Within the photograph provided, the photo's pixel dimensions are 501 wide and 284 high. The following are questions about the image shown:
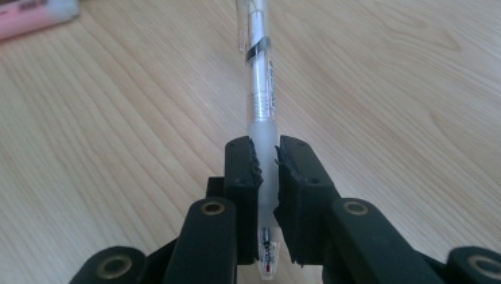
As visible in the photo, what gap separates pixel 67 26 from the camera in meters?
0.220

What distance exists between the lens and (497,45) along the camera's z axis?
182 mm

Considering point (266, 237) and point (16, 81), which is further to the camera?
point (16, 81)

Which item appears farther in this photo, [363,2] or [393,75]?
[363,2]

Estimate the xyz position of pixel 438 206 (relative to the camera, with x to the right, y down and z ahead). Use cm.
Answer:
(9.2, 3.2, 14.5)

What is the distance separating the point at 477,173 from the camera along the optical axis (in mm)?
151

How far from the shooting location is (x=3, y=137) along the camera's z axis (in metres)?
0.182

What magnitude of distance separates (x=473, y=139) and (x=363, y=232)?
0.137 metres

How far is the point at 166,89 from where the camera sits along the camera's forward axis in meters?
0.187

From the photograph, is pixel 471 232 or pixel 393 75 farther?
pixel 393 75

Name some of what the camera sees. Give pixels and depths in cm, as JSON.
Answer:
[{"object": "highlighter", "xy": [13, 18], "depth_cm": 20.9}]

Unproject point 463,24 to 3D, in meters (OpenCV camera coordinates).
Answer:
(0.135, -0.074, 0.190)

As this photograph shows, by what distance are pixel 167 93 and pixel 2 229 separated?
0.121 metres

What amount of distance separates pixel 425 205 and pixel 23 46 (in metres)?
0.287

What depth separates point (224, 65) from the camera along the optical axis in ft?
0.629

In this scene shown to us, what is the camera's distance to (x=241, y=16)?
12.5cm

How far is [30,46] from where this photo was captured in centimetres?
21.4

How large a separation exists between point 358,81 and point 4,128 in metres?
0.228
